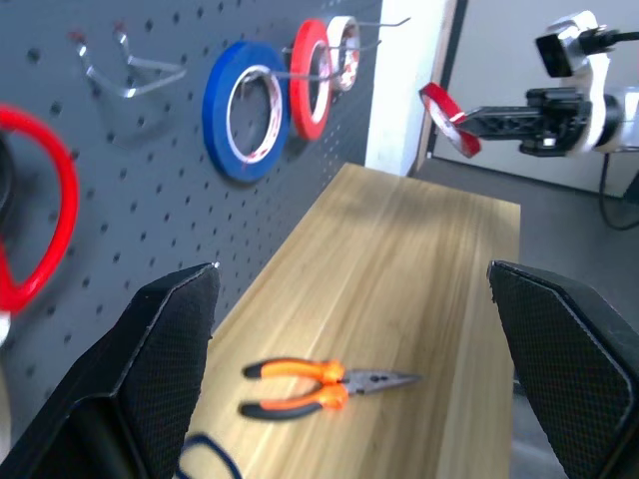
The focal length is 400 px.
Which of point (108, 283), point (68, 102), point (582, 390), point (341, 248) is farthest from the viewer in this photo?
point (341, 248)

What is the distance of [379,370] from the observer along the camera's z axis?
355 millimetres

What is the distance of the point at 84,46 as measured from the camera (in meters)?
0.190

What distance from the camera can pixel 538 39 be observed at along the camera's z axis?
1.192 feet

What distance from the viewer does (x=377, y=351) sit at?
0.372m

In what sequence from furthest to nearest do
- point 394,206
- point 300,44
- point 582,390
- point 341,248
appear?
1. point 394,206
2. point 341,248
3. point 300,44
4. point 582,390

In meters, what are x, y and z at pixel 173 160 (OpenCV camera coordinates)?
(-0.100, -0.056, 0.273)

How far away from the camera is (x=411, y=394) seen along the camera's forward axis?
0.341 m

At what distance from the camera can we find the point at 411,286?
438 mm

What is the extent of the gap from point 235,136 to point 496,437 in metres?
0.326

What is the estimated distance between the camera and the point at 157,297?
0.075m

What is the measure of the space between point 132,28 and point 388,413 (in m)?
0.328

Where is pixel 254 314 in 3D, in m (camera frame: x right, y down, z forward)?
(-0.065, 0.075, 0.400)

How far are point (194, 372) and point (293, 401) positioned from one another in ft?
0.869

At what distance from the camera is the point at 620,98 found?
379 millimetres

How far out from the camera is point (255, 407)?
0.321 meters

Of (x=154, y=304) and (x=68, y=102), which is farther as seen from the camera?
(x=68, y=102)

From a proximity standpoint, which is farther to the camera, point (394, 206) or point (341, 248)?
point (394, 206)

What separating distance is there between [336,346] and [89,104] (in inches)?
11.03

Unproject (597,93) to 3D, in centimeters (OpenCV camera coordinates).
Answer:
(26.3, -13.9, 36.4)

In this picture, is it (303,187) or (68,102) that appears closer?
(68,102)

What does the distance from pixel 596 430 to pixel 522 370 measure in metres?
0.025

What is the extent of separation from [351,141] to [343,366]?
1.407ft
